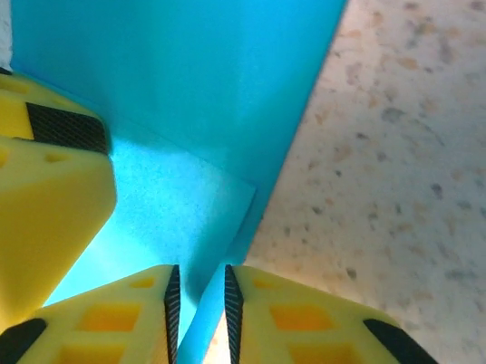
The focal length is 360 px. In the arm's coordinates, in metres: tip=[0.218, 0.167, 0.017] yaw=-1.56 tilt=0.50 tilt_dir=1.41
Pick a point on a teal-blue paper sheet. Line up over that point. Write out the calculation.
Teal-blue paper sheet: at (190, 35)
Where the gripper would land: (221, 256)
Gap right in the picture ~ -0.008 m
Gap up in the picture ~ 0.061 m
Picture right, in the arm's axes = (cos(yaw), sin(yaw)) = (cos(-1.56), sin(-1.56)) = (0.011, -1.000)
Picture up, in the arm's axes = (-sin(yaw), cos(yaw)) = (1.000, 0.011)
Move = gap right * picture right + gap up * picture up = -0.008 * (0.011, -1.000) + 0.061 * (1.000, 0.011) = (0.061, 0.009) m
Goal = tip + move = (0.218, 0.167) + (0.061, 0.009) = (0.279, 0.176) m
Length of the move = sqrt(0.061**2 + 0.009**2) = 0.062 m
Lined up to begin with (within 0.02 m)? 0.062 >= 0.02, so no
